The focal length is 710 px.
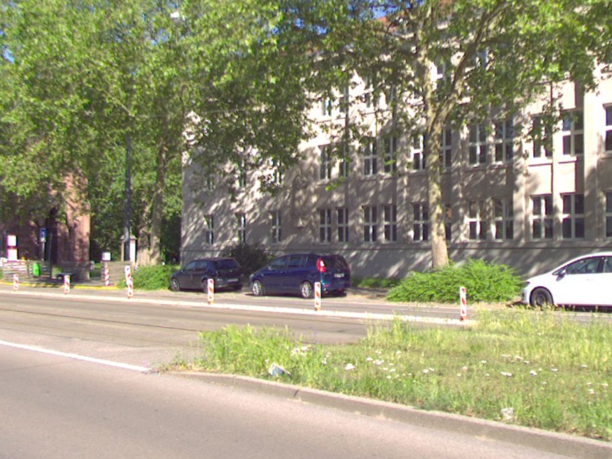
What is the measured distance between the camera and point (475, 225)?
33.7 metres

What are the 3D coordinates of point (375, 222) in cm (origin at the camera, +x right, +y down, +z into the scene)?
(396, -37, 3954)

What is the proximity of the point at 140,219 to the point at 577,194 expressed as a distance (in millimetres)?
59835

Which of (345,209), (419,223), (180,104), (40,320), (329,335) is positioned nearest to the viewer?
(329,335)

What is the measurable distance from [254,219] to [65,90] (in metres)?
15.6

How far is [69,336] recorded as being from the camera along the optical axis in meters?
12.1

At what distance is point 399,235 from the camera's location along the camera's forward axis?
41000mm

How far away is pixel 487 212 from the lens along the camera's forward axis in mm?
32312

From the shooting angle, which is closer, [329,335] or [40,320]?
[329,335]

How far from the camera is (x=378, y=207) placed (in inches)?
1455

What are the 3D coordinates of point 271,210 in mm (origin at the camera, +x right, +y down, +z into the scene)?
(-1994, -1088, 42488)

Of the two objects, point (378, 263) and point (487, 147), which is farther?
point (378, 263)

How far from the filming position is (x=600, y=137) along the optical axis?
93.9ft

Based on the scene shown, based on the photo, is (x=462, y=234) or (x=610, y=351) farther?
(x=462, y=234)

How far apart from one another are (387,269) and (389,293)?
8.66 m

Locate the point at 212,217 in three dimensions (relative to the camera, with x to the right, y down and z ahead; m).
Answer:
(-5.99, -0.75, 46.57)

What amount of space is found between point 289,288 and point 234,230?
766 inches

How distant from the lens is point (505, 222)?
104 feet

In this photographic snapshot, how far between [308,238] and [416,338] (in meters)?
30.0

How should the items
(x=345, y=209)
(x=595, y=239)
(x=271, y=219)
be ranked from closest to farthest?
(x=595, y=239), (x=345, y=209), (x=271, y=219)

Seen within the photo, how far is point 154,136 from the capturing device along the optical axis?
3232 cm

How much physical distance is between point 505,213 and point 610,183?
197 inches

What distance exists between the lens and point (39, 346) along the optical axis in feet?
35.4
